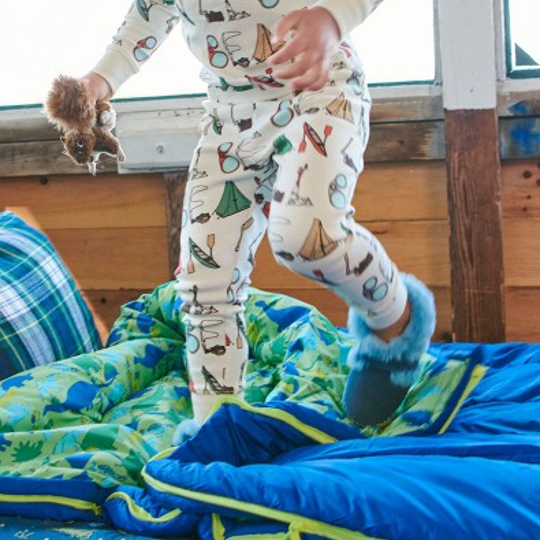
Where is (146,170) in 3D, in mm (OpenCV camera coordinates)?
(-288, -234, 2326)

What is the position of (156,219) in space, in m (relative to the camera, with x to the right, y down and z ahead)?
(-0.27, -0.12, 2.38)

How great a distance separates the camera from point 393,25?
7.47ft

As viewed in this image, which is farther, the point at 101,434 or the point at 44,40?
the point at 44,40

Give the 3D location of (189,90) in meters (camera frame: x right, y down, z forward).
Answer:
(-0.20, -0.43, 2.40)

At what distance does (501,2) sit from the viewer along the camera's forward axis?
216 cm

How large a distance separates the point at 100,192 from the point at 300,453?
121cm

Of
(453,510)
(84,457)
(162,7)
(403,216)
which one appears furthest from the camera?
(403,216)

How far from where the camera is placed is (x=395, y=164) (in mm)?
2224

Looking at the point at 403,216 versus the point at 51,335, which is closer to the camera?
the point at 51,335

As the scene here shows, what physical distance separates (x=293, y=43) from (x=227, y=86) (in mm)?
359

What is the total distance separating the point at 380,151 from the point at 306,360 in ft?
2.25

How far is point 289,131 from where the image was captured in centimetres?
143

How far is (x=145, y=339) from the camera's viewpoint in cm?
186

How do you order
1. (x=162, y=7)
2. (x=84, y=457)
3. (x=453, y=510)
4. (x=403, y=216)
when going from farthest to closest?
(x=403, y=216) > (x=162, y=7) > (x=84, y=457) > (x=453, y=510)

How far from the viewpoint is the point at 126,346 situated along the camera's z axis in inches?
70.7

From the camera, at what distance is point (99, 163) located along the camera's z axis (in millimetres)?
2386

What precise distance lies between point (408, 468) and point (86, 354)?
70cm

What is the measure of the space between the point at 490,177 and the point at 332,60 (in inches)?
29.9

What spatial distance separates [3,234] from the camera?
73.2 inches

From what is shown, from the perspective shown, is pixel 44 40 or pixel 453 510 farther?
pixel 44 40

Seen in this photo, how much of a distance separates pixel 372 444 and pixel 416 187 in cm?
97

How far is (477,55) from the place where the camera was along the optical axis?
209 cm
